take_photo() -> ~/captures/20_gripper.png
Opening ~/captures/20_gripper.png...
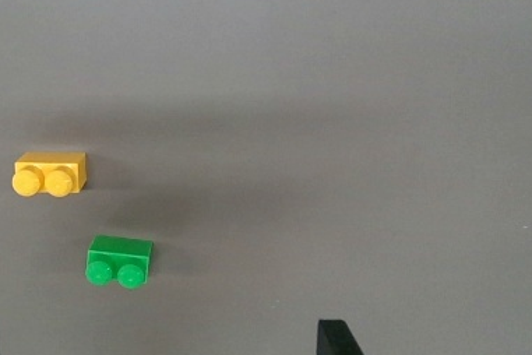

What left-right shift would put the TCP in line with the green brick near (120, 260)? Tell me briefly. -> Just about 6 centimeters left.
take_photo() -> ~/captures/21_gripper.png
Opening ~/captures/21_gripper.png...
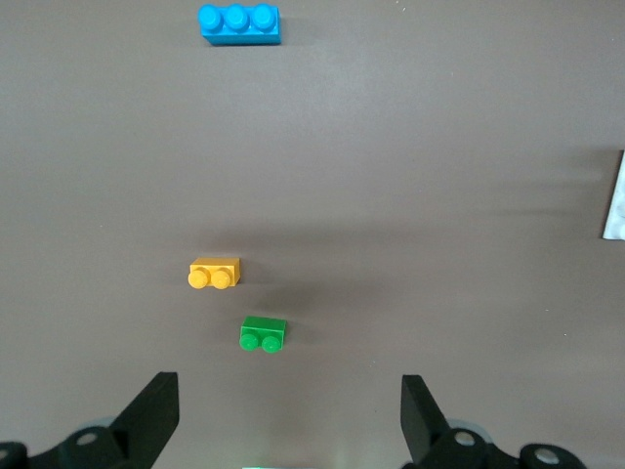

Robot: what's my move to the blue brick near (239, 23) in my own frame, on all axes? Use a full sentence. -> The move is 8 centimeters left, 29 centimeters up and 31 centimeters forward.
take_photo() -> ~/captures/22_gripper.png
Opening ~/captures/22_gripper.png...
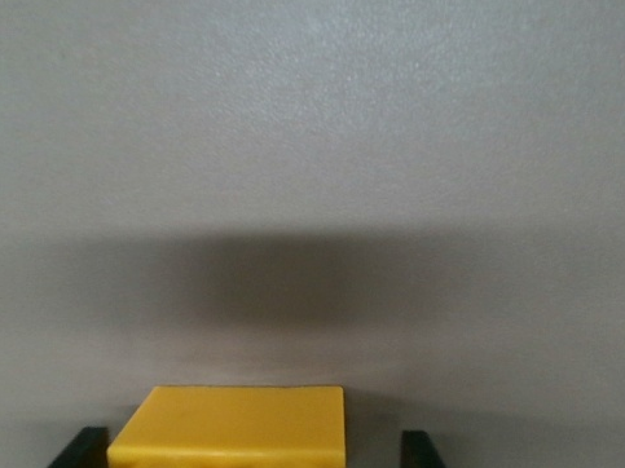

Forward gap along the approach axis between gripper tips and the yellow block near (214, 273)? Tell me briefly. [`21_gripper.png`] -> Roughly 37 centimeters ahead of the tips.
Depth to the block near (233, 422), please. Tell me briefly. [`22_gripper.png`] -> About 14 centimeters from the camera.
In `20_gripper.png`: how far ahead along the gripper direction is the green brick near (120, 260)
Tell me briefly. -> 37 centimeters more.
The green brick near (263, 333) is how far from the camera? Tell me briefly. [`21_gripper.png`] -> 54 centimeters from the camera.
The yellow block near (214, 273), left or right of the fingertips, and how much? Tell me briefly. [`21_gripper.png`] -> 13 centimeters left, more or less.
